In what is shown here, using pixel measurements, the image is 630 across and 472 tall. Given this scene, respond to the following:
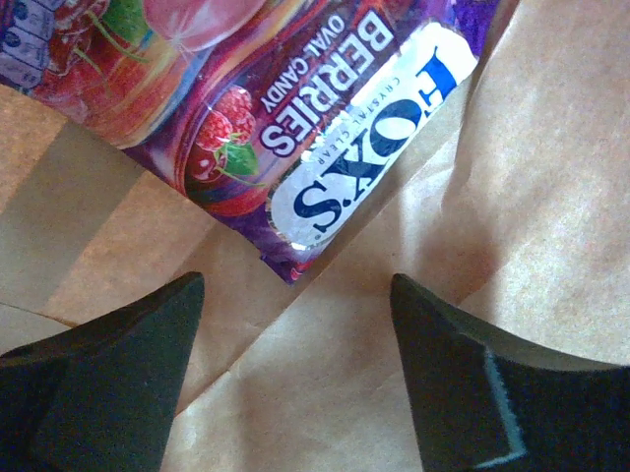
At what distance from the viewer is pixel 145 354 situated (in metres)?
0.098

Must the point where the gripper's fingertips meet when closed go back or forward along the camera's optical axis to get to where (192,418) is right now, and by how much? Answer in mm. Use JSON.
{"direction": "forward", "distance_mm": 24}

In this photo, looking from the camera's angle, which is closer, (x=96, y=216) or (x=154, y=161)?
(x=154, y=161)

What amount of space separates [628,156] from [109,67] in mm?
167

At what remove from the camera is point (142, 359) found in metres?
0.096

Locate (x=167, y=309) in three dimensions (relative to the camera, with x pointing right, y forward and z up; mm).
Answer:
(-43, 113, -22)

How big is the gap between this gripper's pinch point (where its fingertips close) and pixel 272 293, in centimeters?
2.1

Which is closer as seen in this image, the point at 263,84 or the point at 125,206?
the point at 263,84

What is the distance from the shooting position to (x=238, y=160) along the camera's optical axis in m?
0.123

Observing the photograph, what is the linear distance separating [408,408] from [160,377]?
0.090 m

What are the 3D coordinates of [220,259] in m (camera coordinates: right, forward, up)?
(-0.039, 0.162, -0.011)

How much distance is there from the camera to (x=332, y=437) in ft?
0.499

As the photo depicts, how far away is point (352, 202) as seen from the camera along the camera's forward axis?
5.33 inches

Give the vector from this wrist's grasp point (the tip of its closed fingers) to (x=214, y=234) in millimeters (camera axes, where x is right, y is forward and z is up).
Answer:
(-34, 8, 19)

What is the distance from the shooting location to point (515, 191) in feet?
0.448

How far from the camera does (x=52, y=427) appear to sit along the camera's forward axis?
6.4cm

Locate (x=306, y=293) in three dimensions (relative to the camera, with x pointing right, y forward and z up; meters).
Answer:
(-0.002, 0.160, -0.025)

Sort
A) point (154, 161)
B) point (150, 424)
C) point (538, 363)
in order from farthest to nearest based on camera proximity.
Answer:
point (154, 161), point (150, 424), point (538, 363)

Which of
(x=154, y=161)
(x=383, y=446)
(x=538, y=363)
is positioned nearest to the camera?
(x=538, y=363)

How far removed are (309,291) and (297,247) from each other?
2.8cm

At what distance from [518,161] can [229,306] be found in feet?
0.426

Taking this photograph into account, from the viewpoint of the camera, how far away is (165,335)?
4.36 inches

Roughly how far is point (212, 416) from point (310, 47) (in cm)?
15.5

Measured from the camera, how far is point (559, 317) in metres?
0.130

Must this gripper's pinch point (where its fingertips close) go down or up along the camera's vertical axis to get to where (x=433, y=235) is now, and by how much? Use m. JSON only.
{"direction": "up", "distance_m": 0.019}

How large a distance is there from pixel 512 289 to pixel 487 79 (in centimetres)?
7.5

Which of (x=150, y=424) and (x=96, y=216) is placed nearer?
(x=150, y=424)
